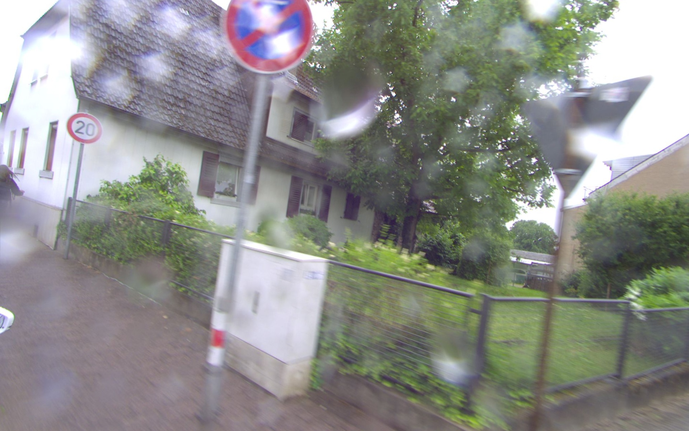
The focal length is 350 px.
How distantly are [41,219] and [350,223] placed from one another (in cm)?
1064

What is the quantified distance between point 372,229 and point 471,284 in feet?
17.6

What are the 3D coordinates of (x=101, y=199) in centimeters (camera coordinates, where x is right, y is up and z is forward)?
(-579, 60, 840)

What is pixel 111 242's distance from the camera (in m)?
6.22

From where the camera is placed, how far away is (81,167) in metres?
7.41

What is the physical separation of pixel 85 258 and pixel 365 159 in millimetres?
10728

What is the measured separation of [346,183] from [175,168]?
675cm

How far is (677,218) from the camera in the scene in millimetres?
12645

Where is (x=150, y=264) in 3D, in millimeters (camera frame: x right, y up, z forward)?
(-3026, -588, 5471)

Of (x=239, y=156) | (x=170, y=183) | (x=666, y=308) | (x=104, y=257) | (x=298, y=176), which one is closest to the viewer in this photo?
(x=666, y=308)

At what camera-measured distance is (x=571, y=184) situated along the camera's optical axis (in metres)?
2.37

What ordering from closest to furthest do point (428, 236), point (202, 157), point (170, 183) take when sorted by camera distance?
1. point (170, 183)
2. point (202, 157)
3. point (428, 236)

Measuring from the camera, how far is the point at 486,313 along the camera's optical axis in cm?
782

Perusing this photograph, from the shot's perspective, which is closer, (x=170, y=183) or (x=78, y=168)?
(x=78, y=168)

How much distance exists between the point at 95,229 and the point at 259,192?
18.5 feet

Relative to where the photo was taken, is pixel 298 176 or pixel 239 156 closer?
pixel 239 156

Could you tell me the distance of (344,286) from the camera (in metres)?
8.16

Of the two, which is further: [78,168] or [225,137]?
[225,137]

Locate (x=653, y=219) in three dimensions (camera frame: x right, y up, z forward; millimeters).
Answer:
(11300, 191, 13009)

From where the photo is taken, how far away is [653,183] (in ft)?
70.5

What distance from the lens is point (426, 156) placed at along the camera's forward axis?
37.2 ft

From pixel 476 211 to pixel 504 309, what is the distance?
612cm

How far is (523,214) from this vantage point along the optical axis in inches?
624
